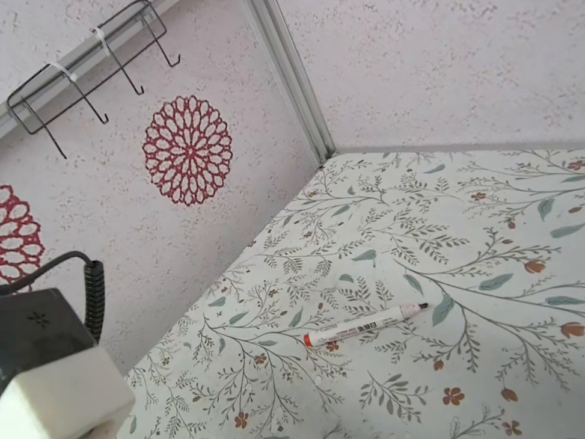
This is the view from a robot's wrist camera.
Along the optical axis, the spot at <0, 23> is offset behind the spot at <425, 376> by 4in.
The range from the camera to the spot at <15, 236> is 20in.
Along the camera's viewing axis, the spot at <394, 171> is 26in out.
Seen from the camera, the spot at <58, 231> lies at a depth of 22in.
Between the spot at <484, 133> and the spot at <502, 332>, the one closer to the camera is the spot at <502, 332>.
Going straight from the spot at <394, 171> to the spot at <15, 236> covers 22in.
